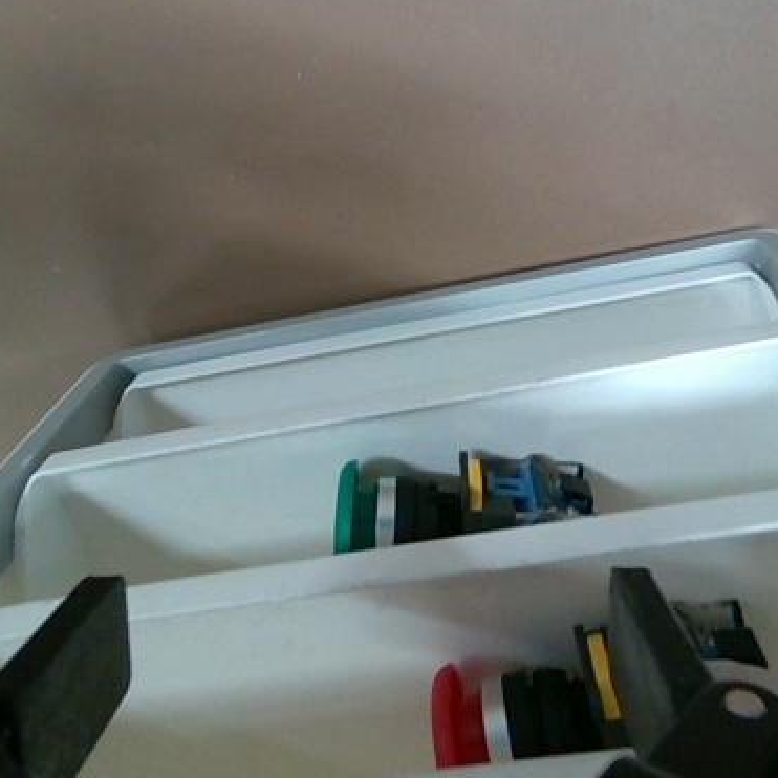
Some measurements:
What's the left/right, up/down, in/out move that gets the jaws onto the red button at <468, 718>? Report lengths in inches. Answer: 0.8 in right, 1.5 in down, 0.6 in forward.
how far is the hand from the green button at <365, 508> at the finger tips
Report lengths in inches. Answer: Around 3.1 in.
